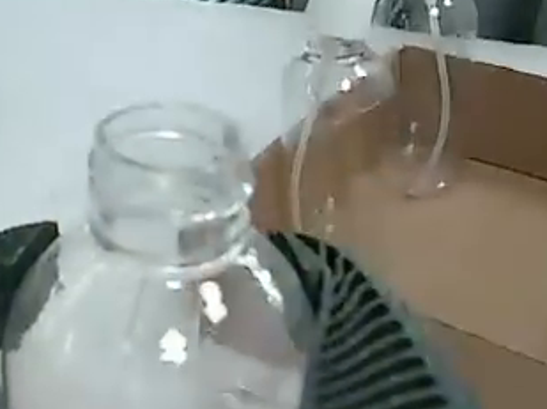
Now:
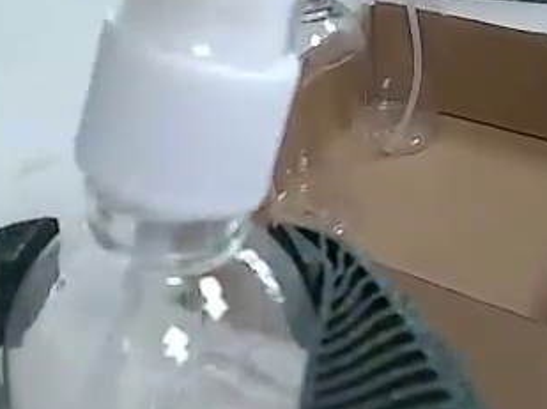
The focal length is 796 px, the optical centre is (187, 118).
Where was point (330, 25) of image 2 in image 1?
[360, 70]
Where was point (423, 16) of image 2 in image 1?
[452, 62]
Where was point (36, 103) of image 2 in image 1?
[64, 134]
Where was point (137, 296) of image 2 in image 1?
moved
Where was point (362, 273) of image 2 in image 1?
on the gripper
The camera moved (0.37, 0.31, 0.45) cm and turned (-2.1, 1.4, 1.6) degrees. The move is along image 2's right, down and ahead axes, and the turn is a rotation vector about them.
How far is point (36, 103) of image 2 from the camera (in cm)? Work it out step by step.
Match in image 1: (64, 134)
Lens distortion: small
Corrected for the turn = (64, 134) rotated by (2.1, -1.4, -1.6) degrees = (44, 109)
Shift in x = 44 - 36 = 8 px, too small to triangulate
Depth by eye ≈ 49.6 cm
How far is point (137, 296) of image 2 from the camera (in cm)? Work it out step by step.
Match in image 1: it moved, so can't triangulate
Depth by eye ≈ 10.3 cm
